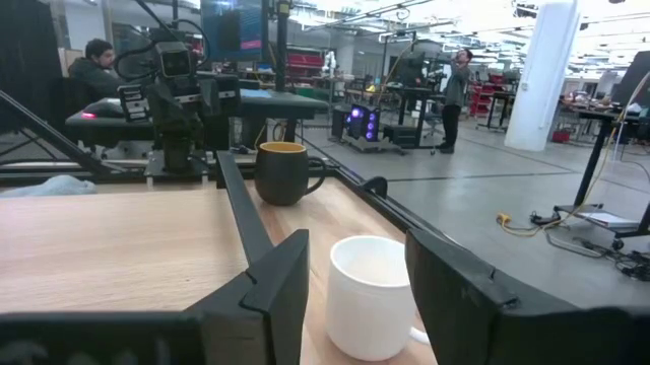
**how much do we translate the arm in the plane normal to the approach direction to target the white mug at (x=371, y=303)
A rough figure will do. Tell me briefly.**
About 3cm to the right and 14cm down.

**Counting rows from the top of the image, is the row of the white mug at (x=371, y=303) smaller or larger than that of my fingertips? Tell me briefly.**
The row number is larger for the white mug at (x=371, y=303).

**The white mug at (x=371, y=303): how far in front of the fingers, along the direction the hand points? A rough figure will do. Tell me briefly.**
13cm ahead.

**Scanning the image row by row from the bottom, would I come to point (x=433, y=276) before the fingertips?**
Yes.

